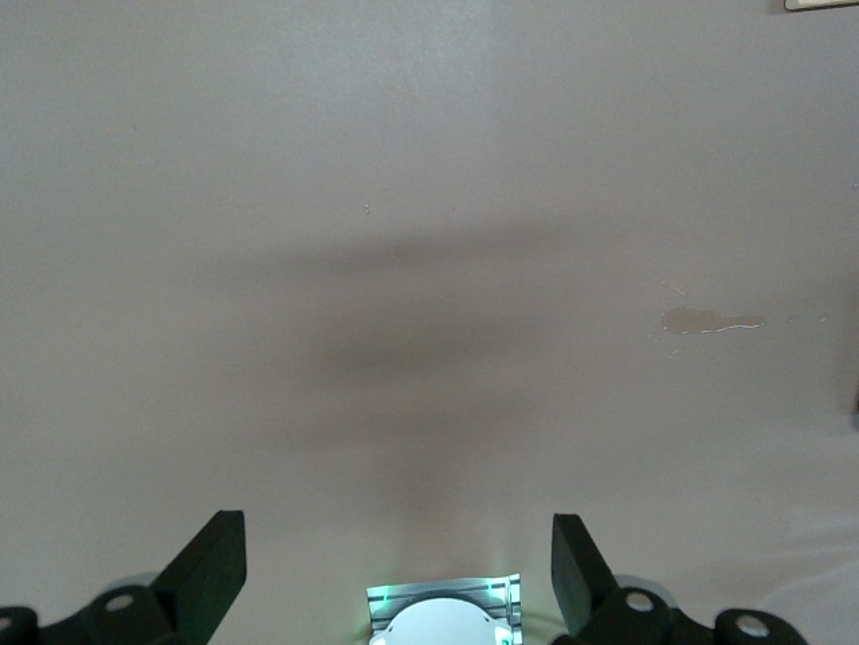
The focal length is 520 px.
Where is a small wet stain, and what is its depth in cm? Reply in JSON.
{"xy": [681, 321], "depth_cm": 53.9}
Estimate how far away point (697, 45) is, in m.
0.45
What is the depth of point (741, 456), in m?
0.60
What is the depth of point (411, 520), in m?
0.61
